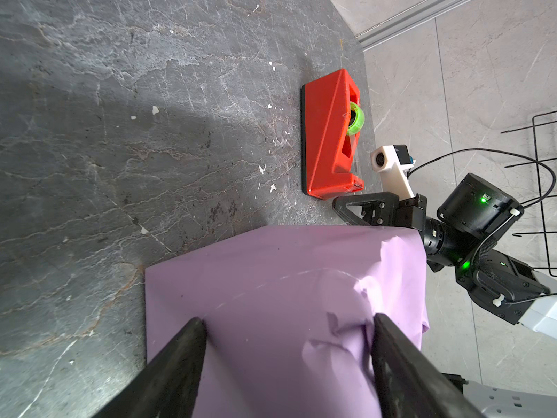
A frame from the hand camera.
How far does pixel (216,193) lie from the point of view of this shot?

20 centimetres.

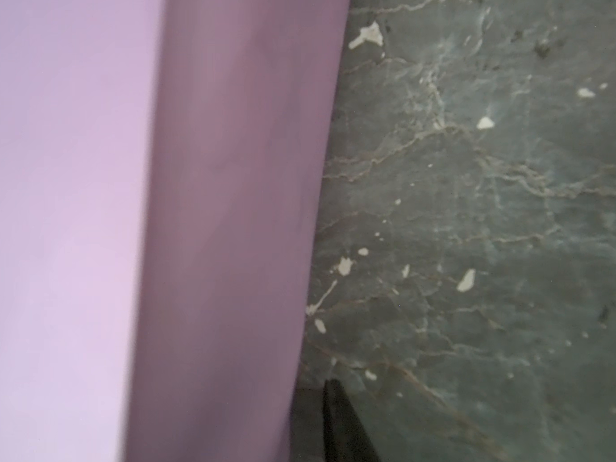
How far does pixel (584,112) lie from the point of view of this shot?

9 centimetres.

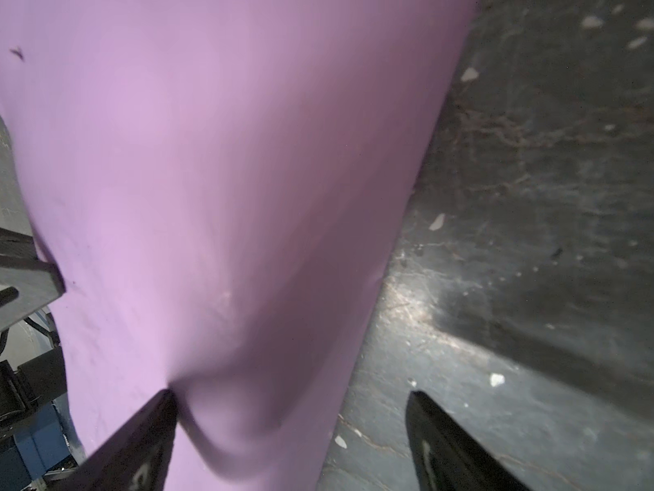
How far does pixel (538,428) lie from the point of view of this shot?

11 centimetres.

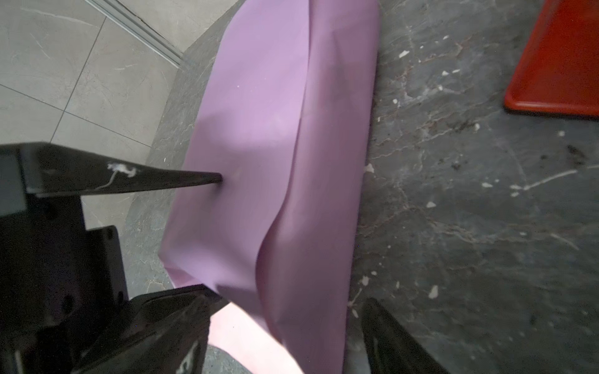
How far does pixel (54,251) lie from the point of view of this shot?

9 centimetres.

